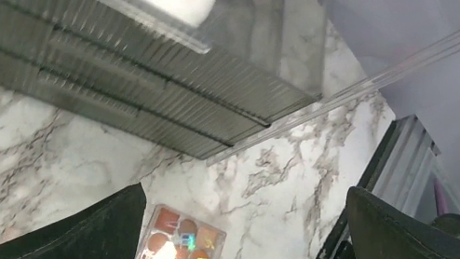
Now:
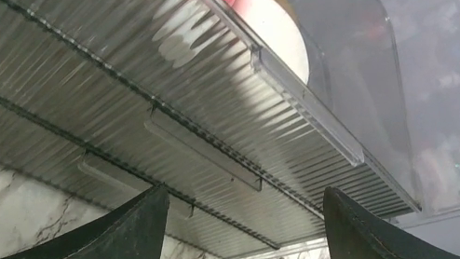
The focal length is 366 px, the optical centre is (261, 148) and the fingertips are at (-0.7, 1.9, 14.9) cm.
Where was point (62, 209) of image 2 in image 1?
[53, 117]
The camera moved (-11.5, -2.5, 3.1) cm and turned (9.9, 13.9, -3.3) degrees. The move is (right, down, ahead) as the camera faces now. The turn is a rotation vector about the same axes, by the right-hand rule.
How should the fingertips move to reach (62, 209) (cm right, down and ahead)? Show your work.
Same point in image 1: (53, 117)
Lens distortion: small
Corrected for the turn = (53, 117) rotated by (-9.9, -13.9, 3.3) degrees = (-85, 164)
Disparity in x = -85 - 62 = -147 px
Pixels from centre = -85 - 261 = -346 px
Depth = (focal length * move right - pixels from centre * move ahead) / disparity = (366 * (-11.5) - (-346) * 3.1) / (-147) = (-4209 - (-1072.6)) / (-147) = -3136.4 / (-147) = 21.3 cm
Right of the camera = (x - centre x) * depth / focal length = (62 - 261) * 21.3 / 366 = -11.6 cm
Down from the camera = (y - centre y) * depth / focal length = (209 - 148) * 21.3 / 366 = 3.5 cm
Offset = (right, down, depth) - fingertips = (-11.6, 3.5, 21.3) - (-0.7, 1.9, 14.9) = (-10.9, 1.6, 6.4) cm
Between the fingers? no
